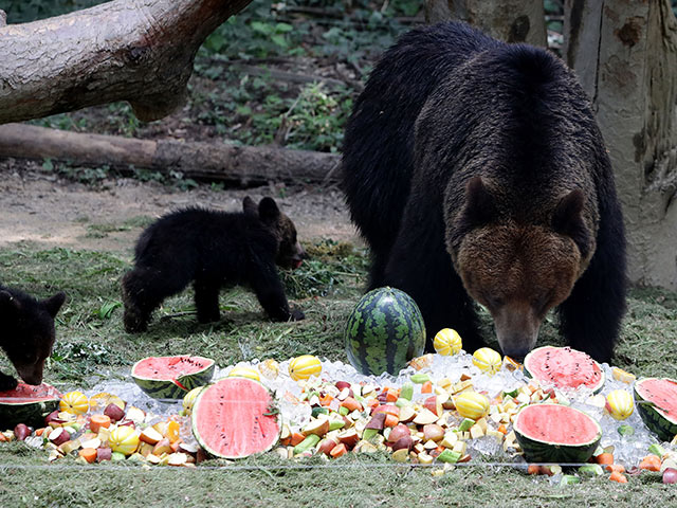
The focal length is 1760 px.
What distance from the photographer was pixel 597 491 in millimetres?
7023

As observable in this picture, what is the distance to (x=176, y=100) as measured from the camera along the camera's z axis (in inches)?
535

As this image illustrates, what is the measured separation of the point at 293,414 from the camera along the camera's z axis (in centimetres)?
836

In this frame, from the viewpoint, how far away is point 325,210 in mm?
23062

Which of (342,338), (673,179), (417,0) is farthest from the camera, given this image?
(417,0)

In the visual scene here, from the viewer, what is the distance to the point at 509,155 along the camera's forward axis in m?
10.1

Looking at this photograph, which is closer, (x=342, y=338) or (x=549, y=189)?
(x=549, y=189)

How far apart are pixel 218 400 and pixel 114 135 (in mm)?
17183

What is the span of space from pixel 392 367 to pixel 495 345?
2.88 metres

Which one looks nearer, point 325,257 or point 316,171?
point 325,257

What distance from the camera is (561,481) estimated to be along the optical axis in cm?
727

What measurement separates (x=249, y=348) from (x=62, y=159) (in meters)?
12.3

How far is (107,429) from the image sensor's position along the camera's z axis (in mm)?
8016

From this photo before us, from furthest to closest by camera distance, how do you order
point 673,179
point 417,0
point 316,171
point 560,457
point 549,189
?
point 417,0 → point 316,171 → point 673,179 → point 549,189 → point 560,457

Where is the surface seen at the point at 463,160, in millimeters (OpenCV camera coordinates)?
(775, -579, 10852)

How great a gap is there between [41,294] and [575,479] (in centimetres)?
743

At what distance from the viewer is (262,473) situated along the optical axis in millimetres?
7359

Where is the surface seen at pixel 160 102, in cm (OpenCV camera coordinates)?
(-138, -117, 1355)

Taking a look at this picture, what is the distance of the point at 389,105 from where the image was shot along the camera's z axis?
1352 cm

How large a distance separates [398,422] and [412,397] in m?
0.60

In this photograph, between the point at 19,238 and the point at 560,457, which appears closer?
the point at 560,457

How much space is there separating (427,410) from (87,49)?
477cm

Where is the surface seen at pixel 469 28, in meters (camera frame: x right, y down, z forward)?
(1.00, -1.74, 13.50)
